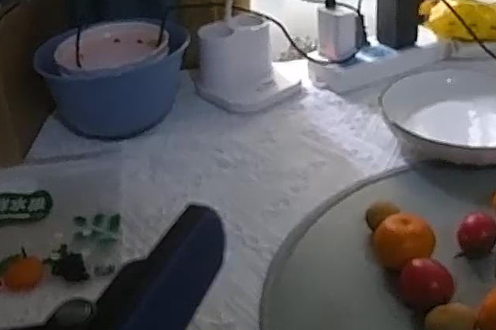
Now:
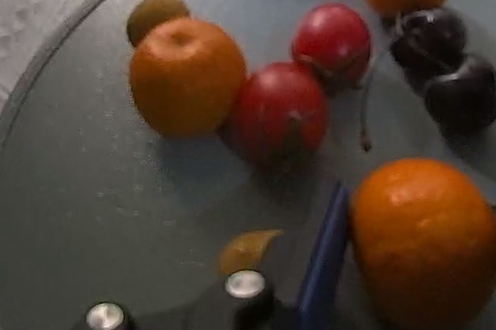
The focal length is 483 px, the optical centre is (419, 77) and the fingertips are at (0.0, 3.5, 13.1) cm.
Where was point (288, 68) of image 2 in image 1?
[456, 242]
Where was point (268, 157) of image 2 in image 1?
[446, 283]
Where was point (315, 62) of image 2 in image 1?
[470, 239]
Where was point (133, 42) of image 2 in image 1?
[370, 224]
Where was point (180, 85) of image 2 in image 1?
[405, 243]
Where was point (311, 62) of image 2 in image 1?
[468, 239]
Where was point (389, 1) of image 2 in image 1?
out of view
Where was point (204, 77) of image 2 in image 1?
[418, 240]
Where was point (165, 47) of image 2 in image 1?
[397, 225]
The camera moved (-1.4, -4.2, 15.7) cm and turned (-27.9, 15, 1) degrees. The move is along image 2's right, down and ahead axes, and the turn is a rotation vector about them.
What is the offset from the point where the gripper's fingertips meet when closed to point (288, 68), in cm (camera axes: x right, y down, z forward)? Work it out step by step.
In image 1: (456, 242)
Lens distortion: too large to triangulate
Estimated depth ≈ 14.1 cm
Right of the camera = (x − centre x) × depth ÷ focal length = (288 − 419) × 14.1 ÷ 483 = -3.8 cm
Down from the camera = (y − centre y) × depth ÷ focal length = (68 − 77) × 14.1 ÷ 483 = -0.3 cm
From the fingertips = (right, down, depth) − fingertips = (-3.8, -0.3, 14.1) − (0.0, 3.5, 13.1) = (-3.8, -3.8, 1.0) cm
Would the fingertips close on that exact spot? no
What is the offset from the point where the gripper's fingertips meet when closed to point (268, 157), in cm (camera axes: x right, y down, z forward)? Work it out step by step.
In image 1: (446, 283)
Lens distortion: too large to triangulate
Estimated depth ≈ 13.2 cm
Right of the camera ≈ -4.3 cm
Down from the camera ≈ 2.3 cm
From the fingertips = (right, down, depth) − fingertips = (-4.3, 2.3, 13.2) − (0.0, 3.5, 13.1) = (-4.3, -1.2, 0.1) cm
Would the fingertips close on that exact spot? maybe
